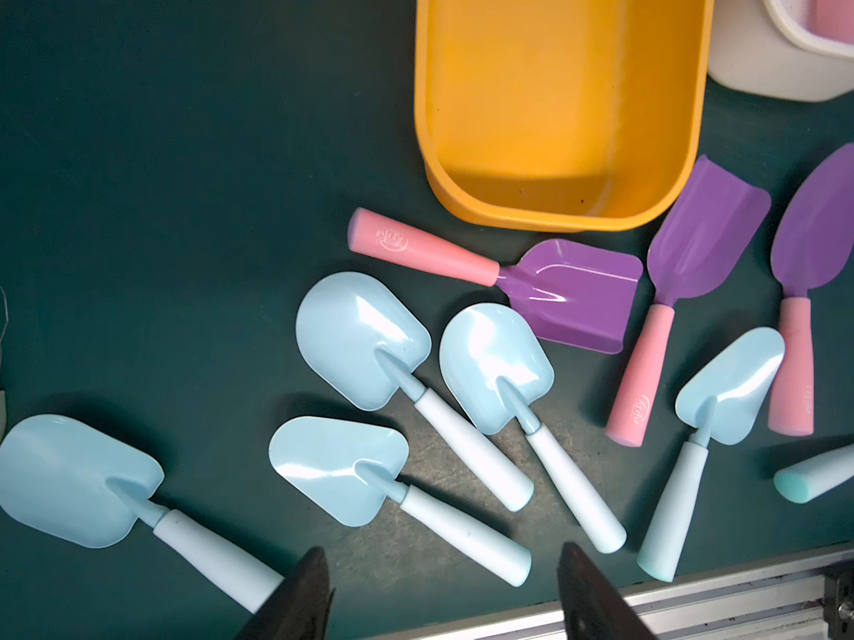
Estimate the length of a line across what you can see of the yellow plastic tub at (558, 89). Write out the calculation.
Real size ≈ 16.3 cm
Edge pixels: (414, 116), (700, 116)
Size in pixels = 700 - 414 = 286 px
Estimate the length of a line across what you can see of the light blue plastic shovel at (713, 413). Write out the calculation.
Real size ≈ 19.7 cm
Edge pixels: (638, 564), (756, 328)
Size in pixels = √((756 - 638)² + (564 - 328)²) = 264 px
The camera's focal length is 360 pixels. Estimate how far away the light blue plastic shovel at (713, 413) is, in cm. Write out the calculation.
Depth = focal length · real size / size in pixels = 360 · 19.7 / 264 = 26.9 cm
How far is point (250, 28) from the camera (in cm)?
22.7
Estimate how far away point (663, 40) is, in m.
0.23
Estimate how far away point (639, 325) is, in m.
0.28
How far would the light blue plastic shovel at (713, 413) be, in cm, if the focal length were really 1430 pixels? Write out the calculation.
Depth = focal length · real size / size in pixels = 1430 · 19.7 / 264 = 106.7 cm
